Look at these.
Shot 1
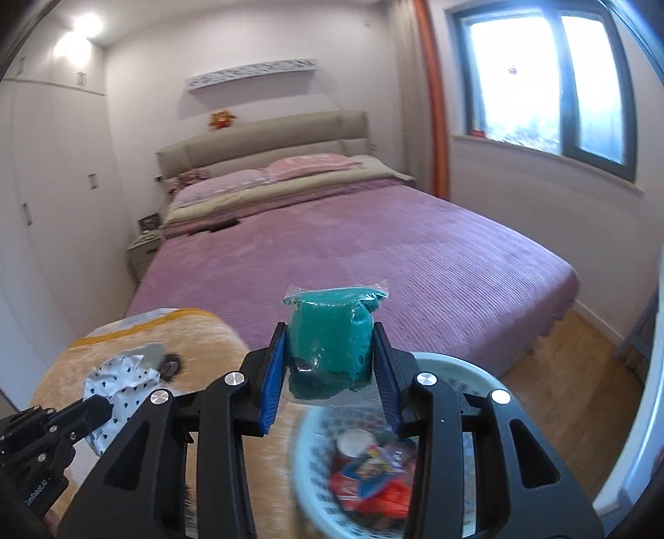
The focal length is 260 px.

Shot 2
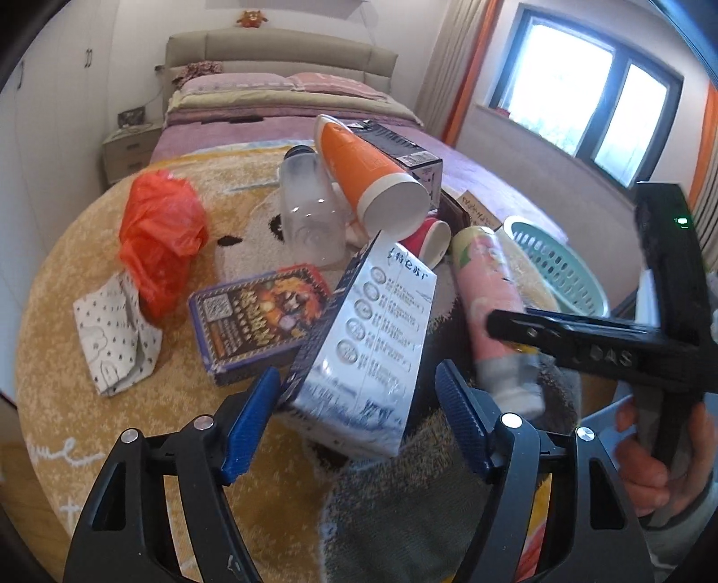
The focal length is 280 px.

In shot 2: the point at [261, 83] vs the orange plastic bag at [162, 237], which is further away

The point at [261, 83].

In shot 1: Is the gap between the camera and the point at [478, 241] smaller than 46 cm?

No.

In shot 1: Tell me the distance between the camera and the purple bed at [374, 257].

90.7 cm.

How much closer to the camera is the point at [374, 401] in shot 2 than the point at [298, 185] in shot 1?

147.7 cm.

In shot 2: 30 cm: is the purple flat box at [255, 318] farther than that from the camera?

No.

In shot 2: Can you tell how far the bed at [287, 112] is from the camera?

126.2 cm.

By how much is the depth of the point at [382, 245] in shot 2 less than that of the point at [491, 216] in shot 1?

155.8 cm.

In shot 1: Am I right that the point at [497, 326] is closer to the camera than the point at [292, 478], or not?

No.

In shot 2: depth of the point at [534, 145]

157.0 cm.

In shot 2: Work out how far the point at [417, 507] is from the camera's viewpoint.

11.6 cm.

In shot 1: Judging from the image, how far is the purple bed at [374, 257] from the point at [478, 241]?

46.2 cm.

